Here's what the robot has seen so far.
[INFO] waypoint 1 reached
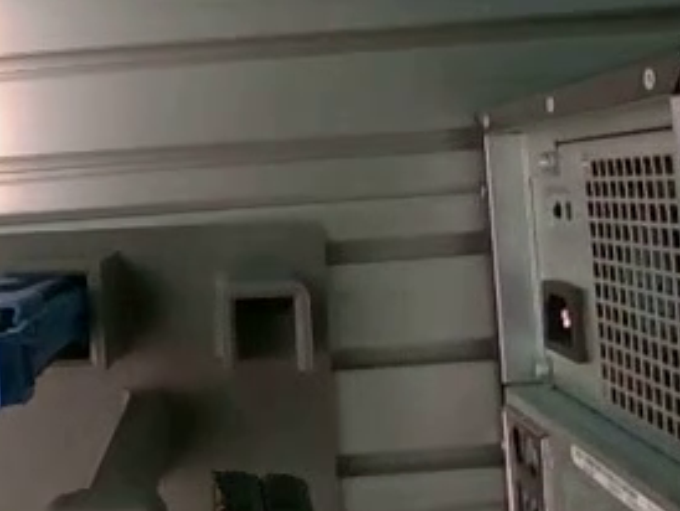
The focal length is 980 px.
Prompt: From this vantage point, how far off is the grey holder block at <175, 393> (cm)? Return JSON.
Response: {"value_cm": 36.8}

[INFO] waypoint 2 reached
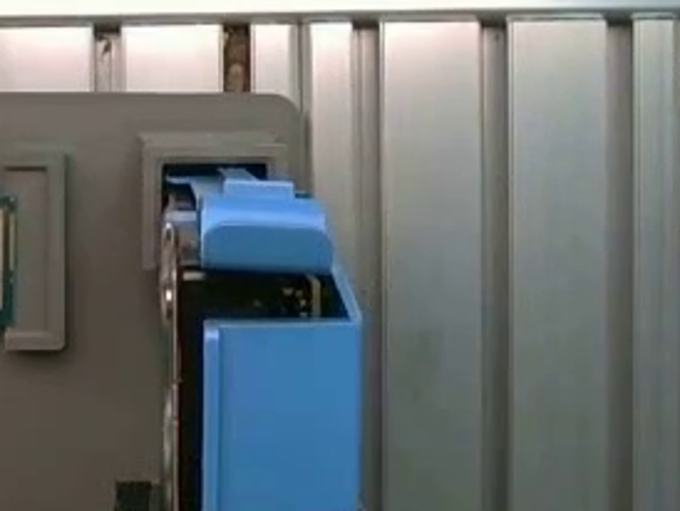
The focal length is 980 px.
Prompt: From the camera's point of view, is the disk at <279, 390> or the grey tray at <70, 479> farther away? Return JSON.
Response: {"value": "grey tray"}

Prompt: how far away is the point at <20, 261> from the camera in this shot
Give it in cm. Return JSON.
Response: {"value_cm": 27.7}

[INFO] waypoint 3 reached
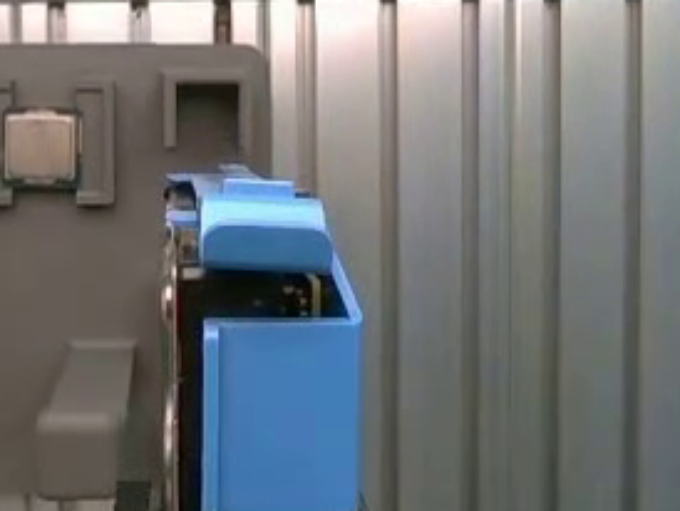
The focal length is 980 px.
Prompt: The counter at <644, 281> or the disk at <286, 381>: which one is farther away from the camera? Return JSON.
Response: {"value": "counter"}

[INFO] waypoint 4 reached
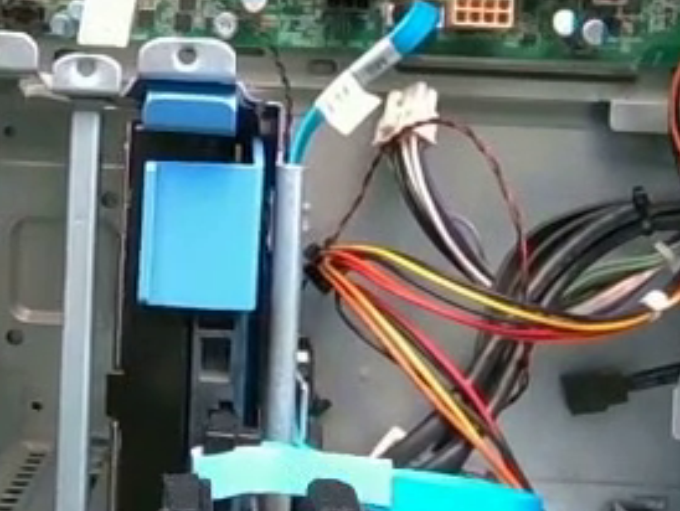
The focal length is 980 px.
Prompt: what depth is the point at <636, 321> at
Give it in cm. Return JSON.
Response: {"value_cm": 28.0}

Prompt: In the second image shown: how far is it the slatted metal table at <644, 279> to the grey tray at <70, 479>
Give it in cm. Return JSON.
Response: {"value_cm": 18.8}

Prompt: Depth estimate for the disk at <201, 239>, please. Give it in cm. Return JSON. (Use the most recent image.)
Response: {"value_cm": 17.3}

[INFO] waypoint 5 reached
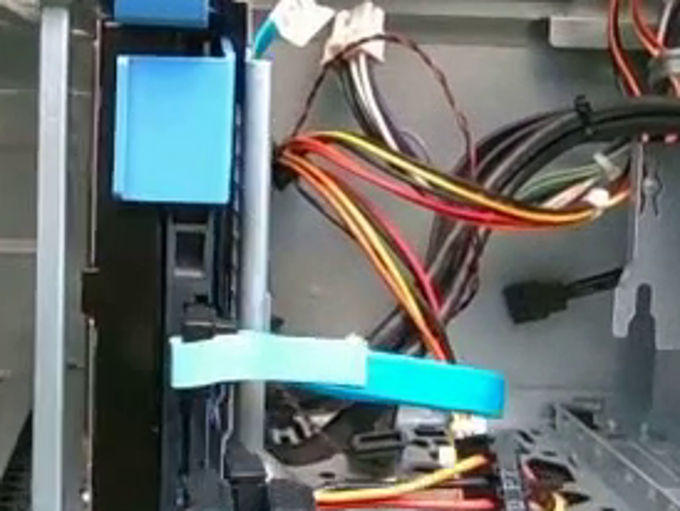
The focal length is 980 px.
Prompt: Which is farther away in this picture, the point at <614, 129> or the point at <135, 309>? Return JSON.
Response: {"value": "point at <614, 129>"}

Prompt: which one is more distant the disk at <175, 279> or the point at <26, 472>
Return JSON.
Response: {"value": "point at <26, 472>"}

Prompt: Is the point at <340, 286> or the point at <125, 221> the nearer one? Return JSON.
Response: {"value": "point at <125, 221>"}

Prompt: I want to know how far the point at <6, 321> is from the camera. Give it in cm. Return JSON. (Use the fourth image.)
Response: {"value_cm": 32.2}

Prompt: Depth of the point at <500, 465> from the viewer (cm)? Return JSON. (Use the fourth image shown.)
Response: {"value_cm": 26.8}

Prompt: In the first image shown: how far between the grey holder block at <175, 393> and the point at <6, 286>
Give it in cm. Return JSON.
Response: {"value_cm": 7.6}

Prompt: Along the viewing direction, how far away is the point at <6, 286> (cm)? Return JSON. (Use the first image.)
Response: {"value_cm": 33.1}

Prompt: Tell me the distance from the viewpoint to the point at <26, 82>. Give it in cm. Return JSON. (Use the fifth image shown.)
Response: {"value_cm": 30.9}

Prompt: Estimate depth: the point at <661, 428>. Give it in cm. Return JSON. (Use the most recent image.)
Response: {"value_cm": 35.0}

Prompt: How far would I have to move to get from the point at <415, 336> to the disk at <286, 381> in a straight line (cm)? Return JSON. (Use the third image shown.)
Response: {"value_cm": 37.6}

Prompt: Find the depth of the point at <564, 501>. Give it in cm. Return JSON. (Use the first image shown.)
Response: {"value_cm": 32.1}

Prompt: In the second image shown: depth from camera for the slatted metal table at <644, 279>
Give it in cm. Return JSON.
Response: {"value_cm": 32.5}

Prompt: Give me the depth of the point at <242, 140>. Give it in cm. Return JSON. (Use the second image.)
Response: {"value_cm": 28.3}

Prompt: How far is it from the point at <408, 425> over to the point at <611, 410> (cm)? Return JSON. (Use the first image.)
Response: {"value_cm": 9.0}

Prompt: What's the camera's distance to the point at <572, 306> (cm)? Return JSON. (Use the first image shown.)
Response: {"value_cm": 33.4}

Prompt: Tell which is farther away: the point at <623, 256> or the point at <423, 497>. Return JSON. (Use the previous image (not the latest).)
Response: {"value": "point at <623, 256>"}

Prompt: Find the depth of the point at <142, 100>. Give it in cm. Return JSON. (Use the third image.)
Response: {"value_cm": 44.7}

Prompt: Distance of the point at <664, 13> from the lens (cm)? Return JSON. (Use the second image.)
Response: {"value_cm": 31.5}

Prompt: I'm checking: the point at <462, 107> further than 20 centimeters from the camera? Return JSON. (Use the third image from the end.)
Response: {"value": true}

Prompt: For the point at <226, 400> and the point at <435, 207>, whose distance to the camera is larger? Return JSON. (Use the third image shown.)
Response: {"value": "point at <435, 207>"}

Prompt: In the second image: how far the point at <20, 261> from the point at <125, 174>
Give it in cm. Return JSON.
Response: {"value_cm": 4.0}

